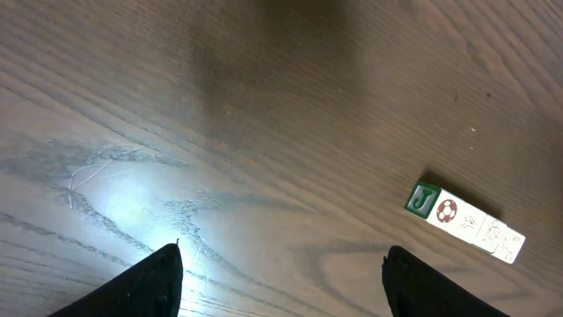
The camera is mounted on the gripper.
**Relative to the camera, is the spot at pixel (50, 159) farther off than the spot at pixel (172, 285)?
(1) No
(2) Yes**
2

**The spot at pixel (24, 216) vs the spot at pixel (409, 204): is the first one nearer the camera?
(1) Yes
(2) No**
1

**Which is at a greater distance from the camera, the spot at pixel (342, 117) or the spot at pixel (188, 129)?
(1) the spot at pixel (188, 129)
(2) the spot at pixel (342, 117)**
2

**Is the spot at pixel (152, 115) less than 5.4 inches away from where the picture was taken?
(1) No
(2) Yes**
1

